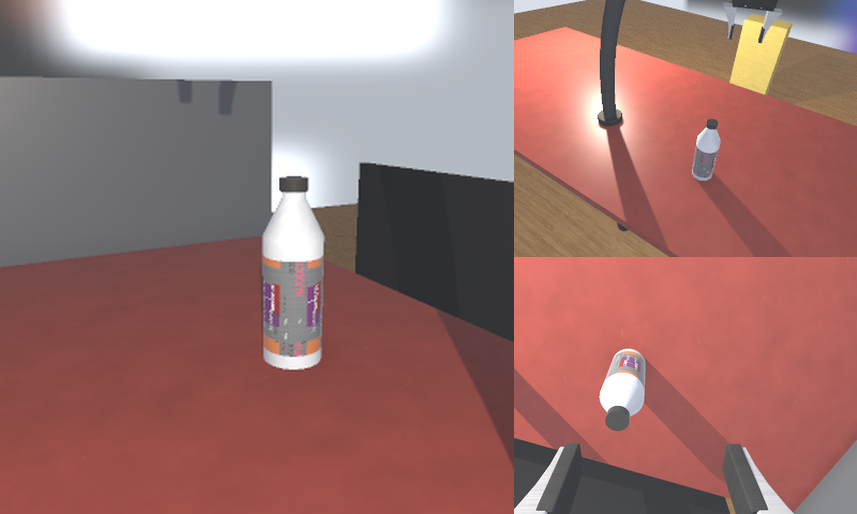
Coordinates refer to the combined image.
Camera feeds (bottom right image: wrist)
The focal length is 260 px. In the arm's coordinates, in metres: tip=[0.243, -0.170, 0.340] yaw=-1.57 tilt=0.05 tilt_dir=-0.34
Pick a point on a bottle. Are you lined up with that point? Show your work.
Bottle: pixel (623, 388)
Spot straight below the gripper: (650, 312)
Gap right in the image ≈ -0.038 m
Gap up in the image ≈ -0.076 m
Image right, in the arm's axes = (cos(yaw), sin(yaw)) = (cos(-1.57), sin(-1.57)) = (0.001, -1.000)
Image up, in the arm's axes = (-sin(yaw), cos(yaw)) = (1.000, 0.001)
Move = gap right * image right + gap up * image up = -0.038 * (0.001, -1.000) + (-0.076) * (1.000, 0.001) = (-0.076, 0.038) m
Target = tip + move = (0.243, -0.170) + (-0.076, 0.038) = (0.167, -0.132) m
Distance to move = sqrt((-0.076)^2 + 0.038^2) = 0.085 m
Lined up (within 0.02 m)? 0.085 >= 0.02, so no
